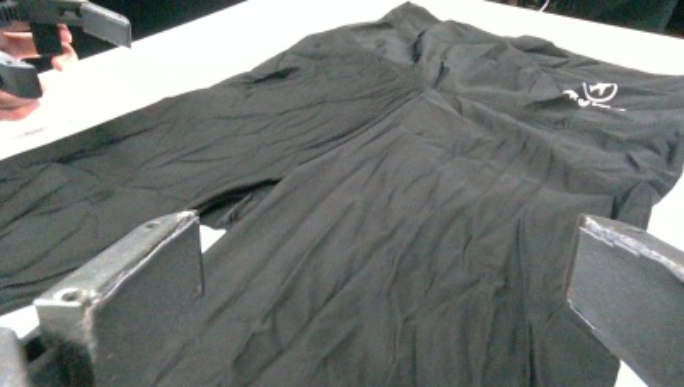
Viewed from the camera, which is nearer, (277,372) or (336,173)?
(277,372)

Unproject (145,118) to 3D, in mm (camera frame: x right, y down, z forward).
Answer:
(-179, -68, 338)

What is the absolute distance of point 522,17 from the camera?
0.451m

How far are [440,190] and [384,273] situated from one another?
0.067 metres

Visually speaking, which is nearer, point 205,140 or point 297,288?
point 297,288

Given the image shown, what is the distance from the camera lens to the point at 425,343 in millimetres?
160

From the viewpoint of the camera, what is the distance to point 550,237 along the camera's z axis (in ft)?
0.615

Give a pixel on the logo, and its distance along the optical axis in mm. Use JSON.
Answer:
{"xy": [592, 96], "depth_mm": 270}

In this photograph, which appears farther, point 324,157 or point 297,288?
point 324,157

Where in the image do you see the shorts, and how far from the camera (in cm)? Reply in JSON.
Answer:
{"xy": [428, 161], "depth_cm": 24.3}

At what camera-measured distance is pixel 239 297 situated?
0.186 meters

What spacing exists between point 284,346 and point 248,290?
3.6 cm

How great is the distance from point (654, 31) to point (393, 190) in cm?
147.0

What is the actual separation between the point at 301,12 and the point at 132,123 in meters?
0.282

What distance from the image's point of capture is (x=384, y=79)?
32.6 cm

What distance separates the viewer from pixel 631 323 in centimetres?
7.1

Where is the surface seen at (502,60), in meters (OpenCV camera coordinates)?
(0.140, -0.116, 0.320)

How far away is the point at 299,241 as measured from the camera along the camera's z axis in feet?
0.680

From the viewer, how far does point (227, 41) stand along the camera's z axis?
0.464 meters
